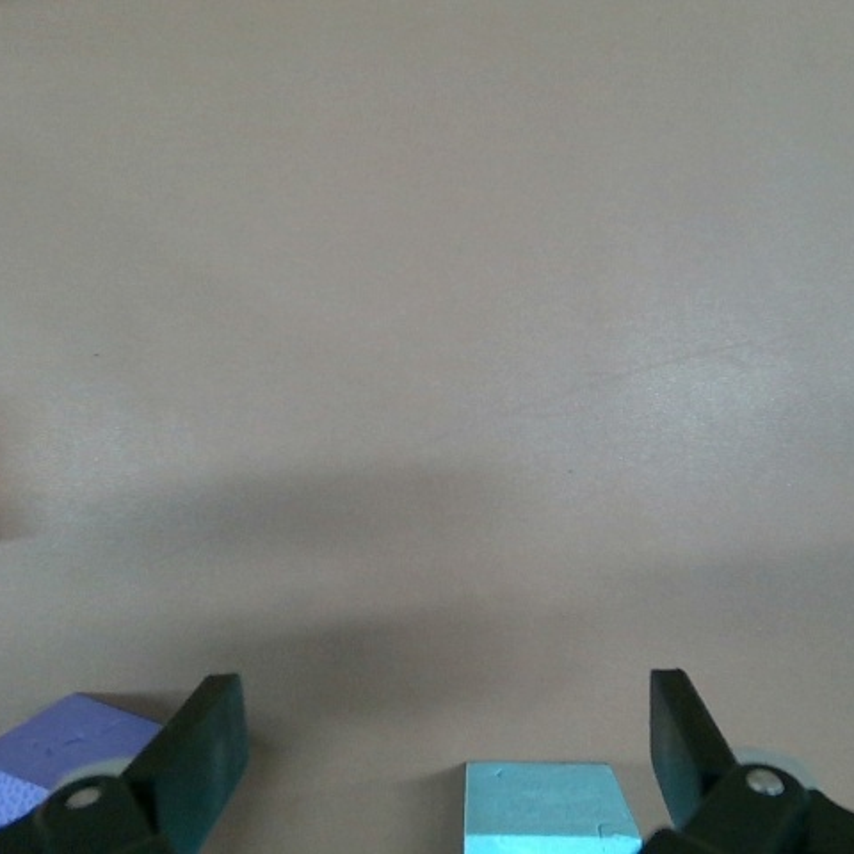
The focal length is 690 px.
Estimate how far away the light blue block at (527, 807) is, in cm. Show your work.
Physical span ≈ 6.2 cm
Opposite edges: (465, 807), (627, 807)
Span in the image = 627 − 465 = 162 px
Depth = focal length × physical span / span in the image = 690 × 6.2 / 162 = 26.4 cm
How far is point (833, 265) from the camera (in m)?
0.30
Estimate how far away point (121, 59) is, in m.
0.30
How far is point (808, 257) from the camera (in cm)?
30.4
